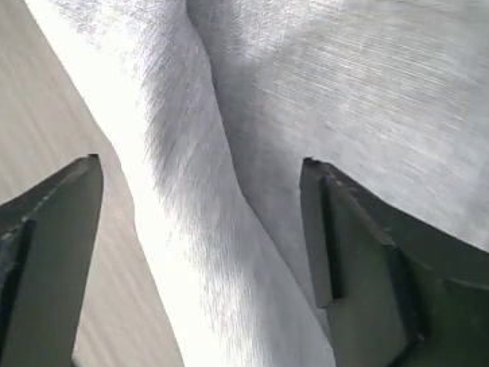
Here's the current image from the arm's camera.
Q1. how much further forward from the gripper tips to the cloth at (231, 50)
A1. 5.8 cm

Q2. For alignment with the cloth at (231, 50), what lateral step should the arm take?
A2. right 1.0 cm

